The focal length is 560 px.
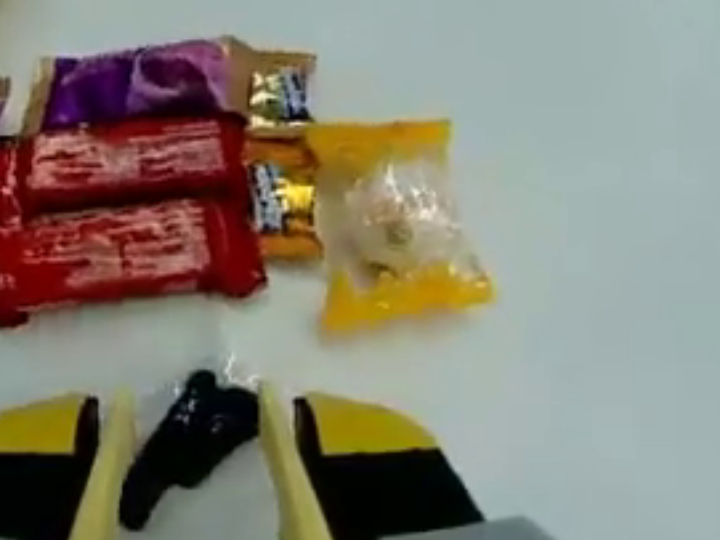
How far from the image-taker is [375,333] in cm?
17.5

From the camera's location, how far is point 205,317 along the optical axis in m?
0.164

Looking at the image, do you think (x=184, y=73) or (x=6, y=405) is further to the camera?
(x=184, y=73)

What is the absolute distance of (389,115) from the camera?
0.209 meters

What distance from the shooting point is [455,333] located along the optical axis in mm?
181

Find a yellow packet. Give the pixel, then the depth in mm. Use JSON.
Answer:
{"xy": [399, 222], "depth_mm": 172}

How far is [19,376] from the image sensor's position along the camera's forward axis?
0.144 m

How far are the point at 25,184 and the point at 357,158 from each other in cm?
10.9

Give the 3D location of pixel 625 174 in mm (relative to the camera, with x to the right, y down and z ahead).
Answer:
(119, -34, 225)

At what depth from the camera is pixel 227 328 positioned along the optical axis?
16.5 cm

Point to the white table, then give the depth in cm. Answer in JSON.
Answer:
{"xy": [636, 176], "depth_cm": 22.6}

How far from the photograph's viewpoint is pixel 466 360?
179 mm

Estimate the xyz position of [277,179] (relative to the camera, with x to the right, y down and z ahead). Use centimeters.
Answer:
(-2.6, -2.9, 17.6)

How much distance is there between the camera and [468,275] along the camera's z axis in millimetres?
174

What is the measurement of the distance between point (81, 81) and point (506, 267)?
16.6 centimetres

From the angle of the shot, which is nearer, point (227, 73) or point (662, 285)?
point (227, 73)

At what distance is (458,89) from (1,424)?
7.93 inches

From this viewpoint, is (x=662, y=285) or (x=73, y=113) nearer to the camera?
(x=73, y=113)

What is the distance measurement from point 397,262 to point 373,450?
83 mm
